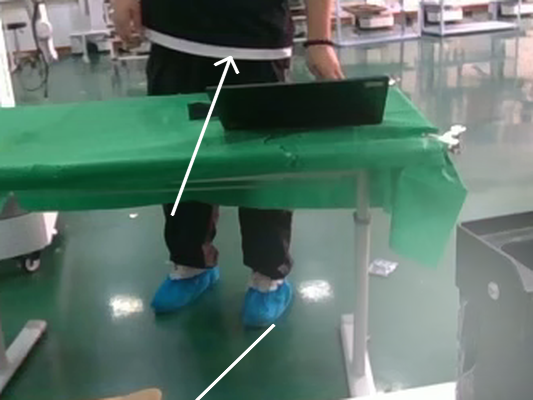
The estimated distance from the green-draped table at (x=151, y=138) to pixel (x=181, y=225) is 0.678 m.
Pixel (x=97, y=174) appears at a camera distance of 1.162 m.
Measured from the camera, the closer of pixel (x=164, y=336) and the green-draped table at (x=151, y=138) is the green-draped table at (x=151, y=138).
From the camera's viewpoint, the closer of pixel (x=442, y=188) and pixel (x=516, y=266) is pixel (x=516, y=266).
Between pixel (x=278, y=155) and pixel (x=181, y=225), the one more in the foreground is pixel (x=278, y=155).
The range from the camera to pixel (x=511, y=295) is 0.389 m.
